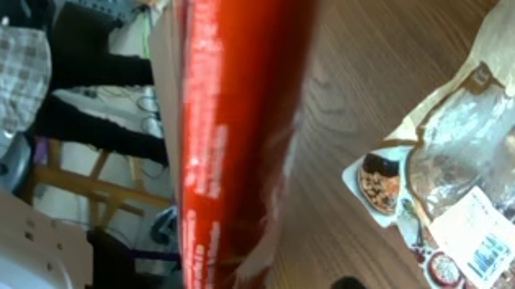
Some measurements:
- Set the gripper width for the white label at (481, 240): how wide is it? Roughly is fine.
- 43 mm
